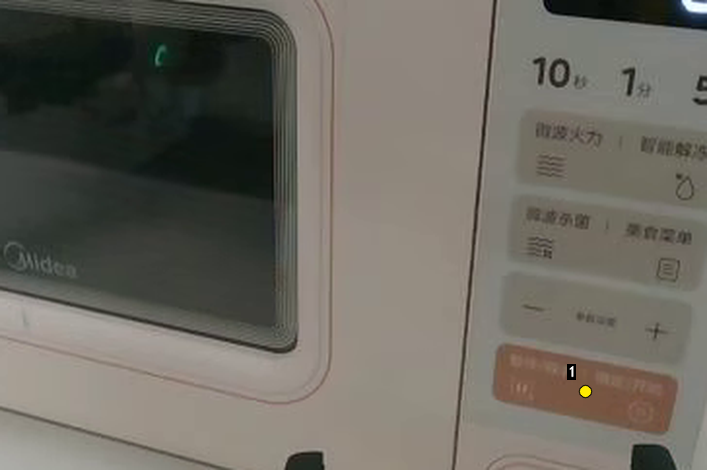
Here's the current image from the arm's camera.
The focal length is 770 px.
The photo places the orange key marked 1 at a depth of twenty-five centimetres.
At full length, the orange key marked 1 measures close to six centimetres.
